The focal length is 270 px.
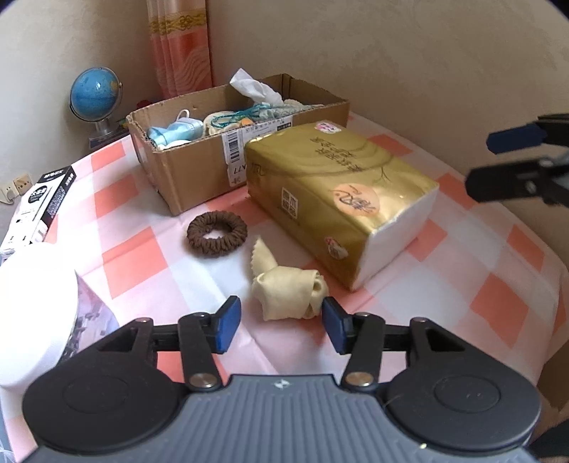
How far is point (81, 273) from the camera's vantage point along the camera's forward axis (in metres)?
0.186

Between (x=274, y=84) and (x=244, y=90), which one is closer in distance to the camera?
(x=244, y=90)

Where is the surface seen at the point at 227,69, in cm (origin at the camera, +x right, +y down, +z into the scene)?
(-16.1, -50.5, 65.8)

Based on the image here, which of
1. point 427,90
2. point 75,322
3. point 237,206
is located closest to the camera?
point 75,322

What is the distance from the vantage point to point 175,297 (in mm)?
175

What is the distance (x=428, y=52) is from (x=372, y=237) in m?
0.310

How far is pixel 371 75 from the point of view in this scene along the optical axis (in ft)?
1.119

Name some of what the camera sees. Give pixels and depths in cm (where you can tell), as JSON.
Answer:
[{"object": "cardboard box", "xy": [199, 171], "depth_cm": 21.2}, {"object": "knotted cream cloth", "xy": [289, 290], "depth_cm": 14.2}, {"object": "black-and-white carton", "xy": [43, 203]}, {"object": "gold tissue pack", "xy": [338, 199], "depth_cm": 15.3}, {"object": "white round tub", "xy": [32, 313]}, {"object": "brown hair scrunchie", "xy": [217, 233], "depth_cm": 21.2}]

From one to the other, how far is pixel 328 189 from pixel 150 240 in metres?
0.154

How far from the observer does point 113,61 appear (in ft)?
2.408

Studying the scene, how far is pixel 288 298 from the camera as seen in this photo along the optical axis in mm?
142

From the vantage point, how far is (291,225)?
7.85 inches

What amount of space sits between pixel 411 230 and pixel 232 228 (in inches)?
5.50

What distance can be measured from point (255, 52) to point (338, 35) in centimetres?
26.6

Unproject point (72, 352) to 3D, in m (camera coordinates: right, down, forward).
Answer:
(-0.111, 0.060, 0.098)

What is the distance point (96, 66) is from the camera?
27.59 inches

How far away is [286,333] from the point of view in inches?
6.27

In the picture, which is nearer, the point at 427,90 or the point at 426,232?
the point at 426,232
